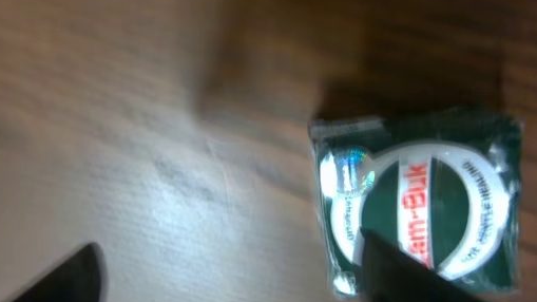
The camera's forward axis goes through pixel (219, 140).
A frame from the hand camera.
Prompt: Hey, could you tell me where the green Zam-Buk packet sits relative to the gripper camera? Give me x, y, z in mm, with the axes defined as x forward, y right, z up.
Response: (102, 59, -10)

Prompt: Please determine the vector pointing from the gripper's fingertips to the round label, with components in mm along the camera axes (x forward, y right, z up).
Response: (7, 69, 22)

